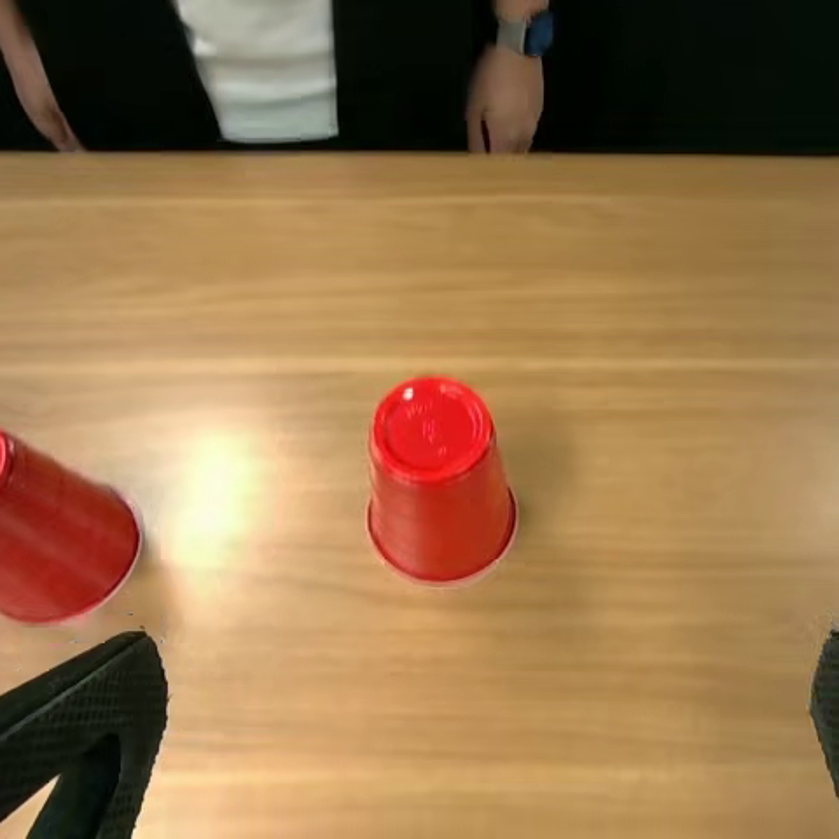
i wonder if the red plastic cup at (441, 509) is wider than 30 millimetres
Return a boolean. True
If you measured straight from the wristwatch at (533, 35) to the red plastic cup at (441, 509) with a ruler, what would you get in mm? Roughly 453 millimetres.
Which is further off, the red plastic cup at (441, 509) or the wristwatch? The wristwatch.
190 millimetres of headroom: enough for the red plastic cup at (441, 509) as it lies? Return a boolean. True
